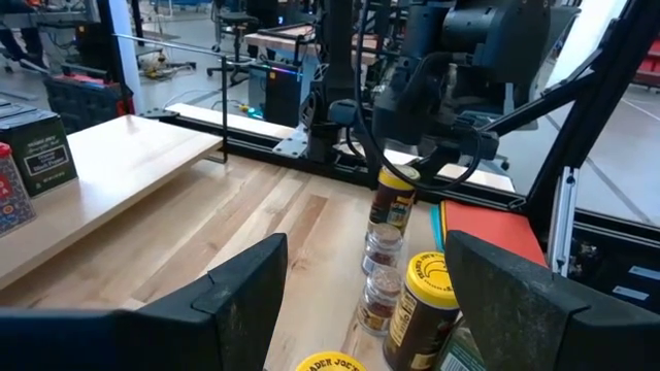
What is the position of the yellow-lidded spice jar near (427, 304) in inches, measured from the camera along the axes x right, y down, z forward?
(2.8, 3.4, 9.7)
